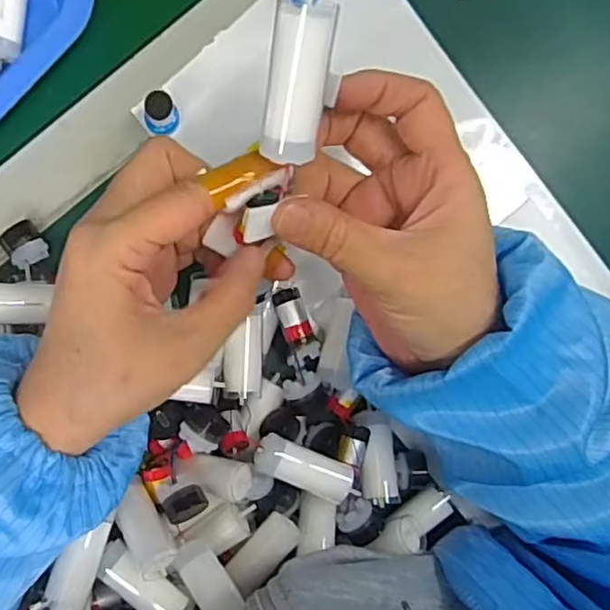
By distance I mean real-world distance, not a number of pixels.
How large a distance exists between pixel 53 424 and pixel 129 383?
0.038 meters

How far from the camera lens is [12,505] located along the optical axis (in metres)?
0.231

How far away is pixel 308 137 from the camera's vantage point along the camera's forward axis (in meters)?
0.247

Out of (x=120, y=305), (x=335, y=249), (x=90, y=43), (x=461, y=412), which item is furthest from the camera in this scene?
(x=90, y=43)

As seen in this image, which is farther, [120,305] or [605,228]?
[605,228]

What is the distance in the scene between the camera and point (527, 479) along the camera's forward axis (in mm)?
304

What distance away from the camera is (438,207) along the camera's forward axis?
28.2cm

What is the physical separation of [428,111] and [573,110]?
147 millimetres

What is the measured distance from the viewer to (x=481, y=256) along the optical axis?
0.941 feet

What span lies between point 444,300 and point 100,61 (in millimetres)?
237

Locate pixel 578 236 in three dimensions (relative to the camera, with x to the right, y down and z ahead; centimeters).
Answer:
(15.0, -3.5, 39.4)

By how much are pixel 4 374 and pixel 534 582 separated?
265 millimetres

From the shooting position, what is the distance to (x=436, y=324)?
0.923 feet

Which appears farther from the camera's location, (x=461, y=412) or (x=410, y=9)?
(x=410, y=9)

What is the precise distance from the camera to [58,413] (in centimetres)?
24.0

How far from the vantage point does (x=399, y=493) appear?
0.362 m

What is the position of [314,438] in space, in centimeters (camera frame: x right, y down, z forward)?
(0.4, 7.6, 36.2)

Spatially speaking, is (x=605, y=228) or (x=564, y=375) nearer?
(x=564, y=375)

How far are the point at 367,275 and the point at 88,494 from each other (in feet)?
0.485

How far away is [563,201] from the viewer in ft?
1.306

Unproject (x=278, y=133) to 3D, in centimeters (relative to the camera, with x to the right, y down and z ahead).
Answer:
(-1.1, -6.0, 24.5)

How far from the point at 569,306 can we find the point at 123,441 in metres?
0.203

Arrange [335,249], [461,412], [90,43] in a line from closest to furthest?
1. [335,249]
2. [461,412]
3. [90,43]
